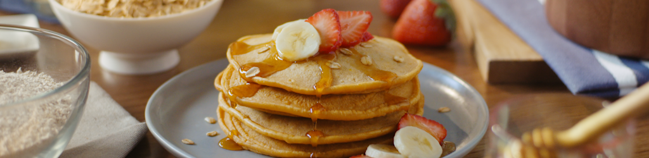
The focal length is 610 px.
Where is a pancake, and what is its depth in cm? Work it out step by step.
Pixel: (310, 103)
Opposite edges: (215, 85), (415, 103)
Span in the image = √((415 - 215)² + (103 - 85)²) = 201 px
Real span ≈ 12.1 cm
Distance from the camera = focal length · real span / span in the image = 610 · 12.1 / 201 = 36.7 cm
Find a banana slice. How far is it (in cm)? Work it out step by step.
Pixel: (297, 42)
Opposite edges: (277, 49), (319, 33)
Span in the image = √((319 - 277)² + (49 - 33)²) = 45 px
Real span ≈ 2.7 cm
Distance from the camera = focal length · real span / span in the image = 610 · 2.7 / 45 = 36.6 cm
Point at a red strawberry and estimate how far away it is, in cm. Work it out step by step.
Pixel: (424, 126)
Opposite edges: (401, 117), (445, 133)
Span in the image = √((445 - 401)² + (133 - 117)²) = 47 px
Real span ≈ 2.9 cm
Distance from the camera = focal length · real span / span in the image = 610 · 2.9 / 47 = 37.6 cm
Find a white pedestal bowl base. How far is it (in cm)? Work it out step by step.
Pixel: (139, 62)
Opposite edges: (99, 62), (180, 60)
Span in the image = √((180 - 99)² + (62 - 60)²) = 81 px
Real span ≈ 6.8 cm
Distance from the camera = focal length · real span / span in the image = 610 · 6.8 / 81 = 51.2 cm
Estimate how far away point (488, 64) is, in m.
0.491
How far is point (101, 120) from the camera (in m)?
0.415
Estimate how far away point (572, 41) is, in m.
0.511
